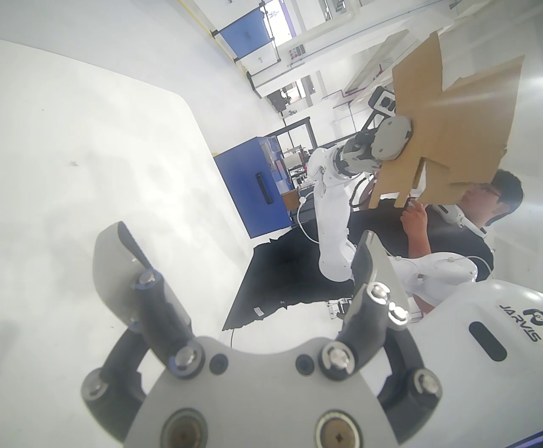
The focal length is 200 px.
1. For the surface at (197,49) and the surface at (103,90), how much farther from the camera is the first, in cm?
252.3
2. Determine whether the surface at (266,98) or the surface at (94,196) is closer to the camera.
surface at (94,196)
3. Roughly how far is the surface at (197,49) from the surface at (266,98) in the actual scene, in cm?
441.7
4. Order the surface at (404,181) and the surface at (62,49) by distance to the camera: which is closest?
surface at (404,181)
5. Tell me the distance from the viewpoint to the surface at (328,286). I need it in cm.
84.1
6. From the surface at (328,286), how far is the surface at (62,49), in cm?
182.0
